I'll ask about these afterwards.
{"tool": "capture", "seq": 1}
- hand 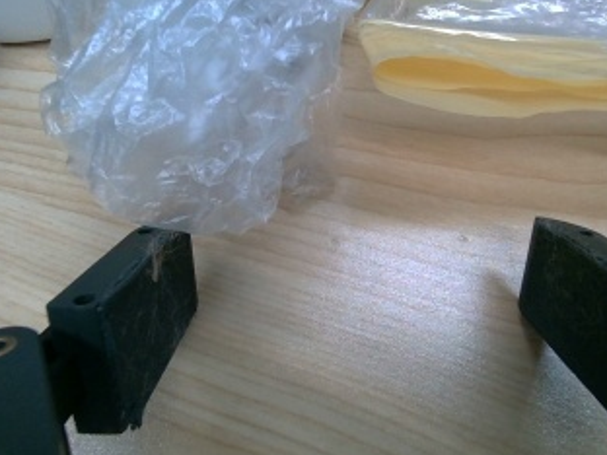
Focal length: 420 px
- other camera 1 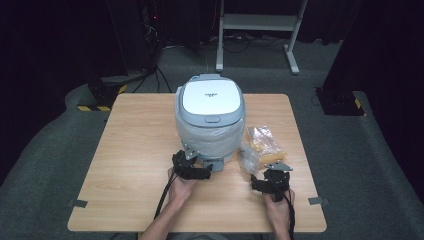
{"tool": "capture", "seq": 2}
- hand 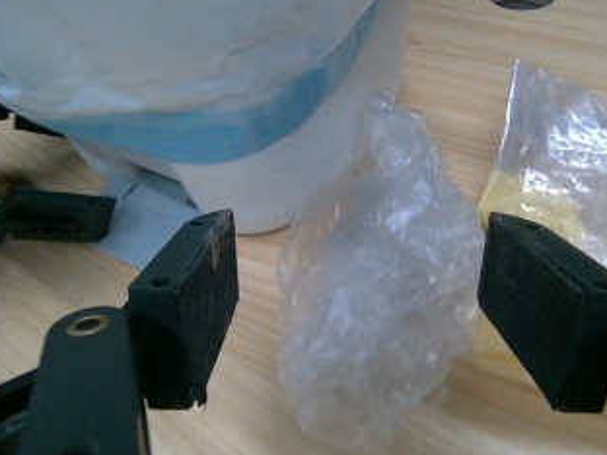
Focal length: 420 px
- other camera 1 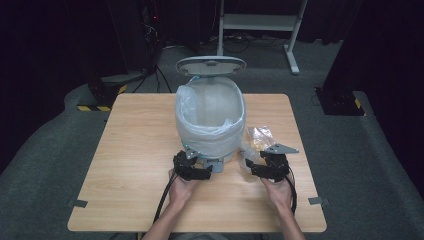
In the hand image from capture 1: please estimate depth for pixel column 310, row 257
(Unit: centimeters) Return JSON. {"value_cm": 11}
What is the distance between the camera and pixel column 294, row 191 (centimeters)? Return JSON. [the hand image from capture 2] {"value_cm": 19}
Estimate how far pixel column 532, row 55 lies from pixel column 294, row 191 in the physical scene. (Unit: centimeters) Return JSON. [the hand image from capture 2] {"value_cm": 19}
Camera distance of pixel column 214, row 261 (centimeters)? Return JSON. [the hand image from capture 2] {"value_cm": 9}
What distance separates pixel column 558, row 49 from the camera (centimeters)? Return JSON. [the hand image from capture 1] {"value_cm": 10}
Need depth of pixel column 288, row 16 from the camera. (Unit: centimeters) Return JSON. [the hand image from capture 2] {"value_cm": 11}
